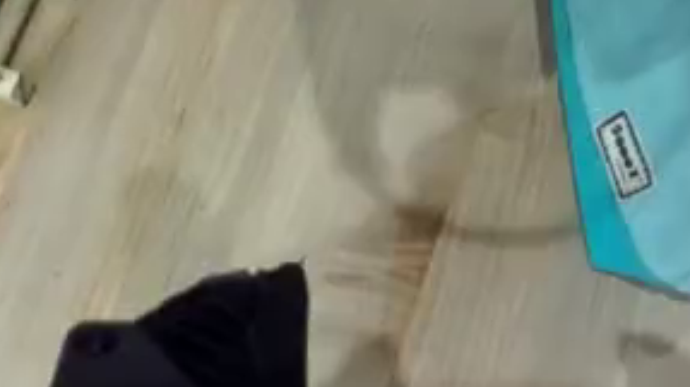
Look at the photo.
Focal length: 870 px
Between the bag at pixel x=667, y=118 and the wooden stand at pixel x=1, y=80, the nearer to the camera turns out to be the bag.
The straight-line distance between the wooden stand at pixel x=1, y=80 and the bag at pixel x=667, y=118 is 0.328 m.
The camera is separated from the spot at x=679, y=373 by 0.370 m.
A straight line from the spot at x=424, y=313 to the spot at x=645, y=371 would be 0.096 m long.
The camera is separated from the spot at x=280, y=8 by 0.456 m.
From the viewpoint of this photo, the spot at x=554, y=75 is 0.417 m away.
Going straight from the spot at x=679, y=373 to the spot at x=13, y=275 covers 0.321 m.
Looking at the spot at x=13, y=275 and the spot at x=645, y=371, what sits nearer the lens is the spot at x=645, y=371.
